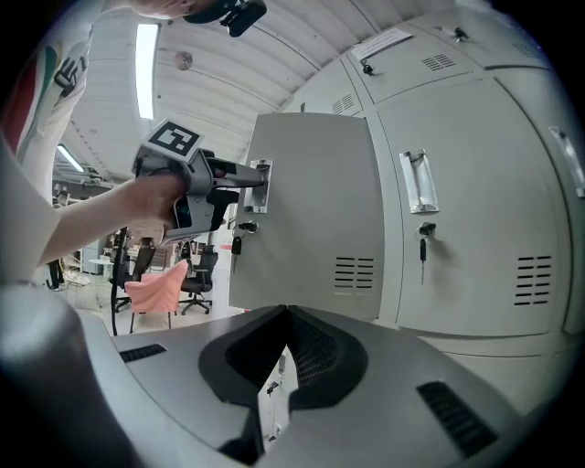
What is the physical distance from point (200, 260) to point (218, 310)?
1227 millimetres

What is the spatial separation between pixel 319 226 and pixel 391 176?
16.2cm

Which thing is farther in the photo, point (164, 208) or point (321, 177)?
point (321, 177)

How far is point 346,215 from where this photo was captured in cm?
20.1

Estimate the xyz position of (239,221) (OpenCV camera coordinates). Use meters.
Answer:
(-0.088, -0.031, 0.239)

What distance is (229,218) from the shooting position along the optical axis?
3.728 meters

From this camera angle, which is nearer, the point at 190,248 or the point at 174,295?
the point at 174,295

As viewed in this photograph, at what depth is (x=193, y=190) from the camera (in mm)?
147

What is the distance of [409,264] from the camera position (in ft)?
0.545

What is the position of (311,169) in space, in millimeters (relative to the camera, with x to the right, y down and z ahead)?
(37, -117, 218)

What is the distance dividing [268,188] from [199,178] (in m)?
0.115

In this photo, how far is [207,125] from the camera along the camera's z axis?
1.639 m

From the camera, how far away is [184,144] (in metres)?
0.129

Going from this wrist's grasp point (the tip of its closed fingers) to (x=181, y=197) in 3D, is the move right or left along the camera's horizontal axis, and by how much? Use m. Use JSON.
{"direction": "left", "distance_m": 0.133}

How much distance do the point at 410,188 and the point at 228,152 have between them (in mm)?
3036

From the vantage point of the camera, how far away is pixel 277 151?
0.226 m

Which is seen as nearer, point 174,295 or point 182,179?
point 182,179

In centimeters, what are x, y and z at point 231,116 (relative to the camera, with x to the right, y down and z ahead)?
(-83.5, -177.9, 153.8)

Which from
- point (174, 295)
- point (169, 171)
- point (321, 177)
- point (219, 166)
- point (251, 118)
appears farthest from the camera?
point (251, 118)

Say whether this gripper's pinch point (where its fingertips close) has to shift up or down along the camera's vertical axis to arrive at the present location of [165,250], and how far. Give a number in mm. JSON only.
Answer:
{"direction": "down", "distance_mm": 309}

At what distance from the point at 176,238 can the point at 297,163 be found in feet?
0.705

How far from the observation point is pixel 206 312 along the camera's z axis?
1845 millimetres

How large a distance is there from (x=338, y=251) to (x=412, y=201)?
0.144 meters

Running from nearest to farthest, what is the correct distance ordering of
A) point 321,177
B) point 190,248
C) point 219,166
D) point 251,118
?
1. point 219,166
2. point 321,177
3. point 251,118
4. point 190,248

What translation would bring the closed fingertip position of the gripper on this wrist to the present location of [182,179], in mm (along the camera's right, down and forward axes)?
(-129, -129, 36)

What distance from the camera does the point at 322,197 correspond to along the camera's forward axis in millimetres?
210

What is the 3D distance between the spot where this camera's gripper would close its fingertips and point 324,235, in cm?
12.7
